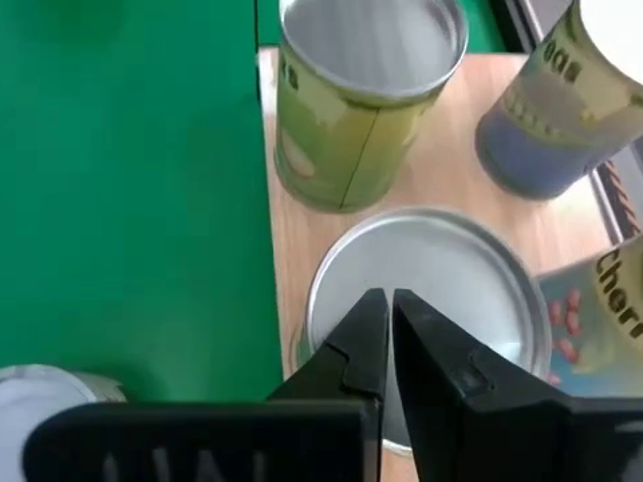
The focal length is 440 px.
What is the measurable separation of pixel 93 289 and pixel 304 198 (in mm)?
127

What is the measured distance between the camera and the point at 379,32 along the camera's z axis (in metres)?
0.148

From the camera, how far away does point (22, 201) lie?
25.8 cm

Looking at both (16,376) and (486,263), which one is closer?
(486,263)

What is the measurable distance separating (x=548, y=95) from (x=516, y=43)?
18.3cm

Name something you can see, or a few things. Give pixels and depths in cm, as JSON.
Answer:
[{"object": "green can", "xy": [359, 93], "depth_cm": 14.1}]

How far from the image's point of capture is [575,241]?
0.240 metres

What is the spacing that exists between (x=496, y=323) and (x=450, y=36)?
0.334ft

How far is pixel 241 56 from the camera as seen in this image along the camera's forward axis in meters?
0.311

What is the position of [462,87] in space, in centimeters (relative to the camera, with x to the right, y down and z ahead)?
(9.0, -9.8, 26.9)

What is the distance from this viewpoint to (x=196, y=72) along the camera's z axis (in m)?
0.301

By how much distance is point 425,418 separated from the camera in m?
0.076

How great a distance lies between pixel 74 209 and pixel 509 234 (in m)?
0.249

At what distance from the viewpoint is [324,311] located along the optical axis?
0.111 metres

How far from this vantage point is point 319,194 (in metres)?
0.214

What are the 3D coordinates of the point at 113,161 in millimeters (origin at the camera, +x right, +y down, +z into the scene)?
(-125, -48, 272)

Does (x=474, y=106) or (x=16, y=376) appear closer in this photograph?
(x=16, y=376)

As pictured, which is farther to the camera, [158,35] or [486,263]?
[158,35]
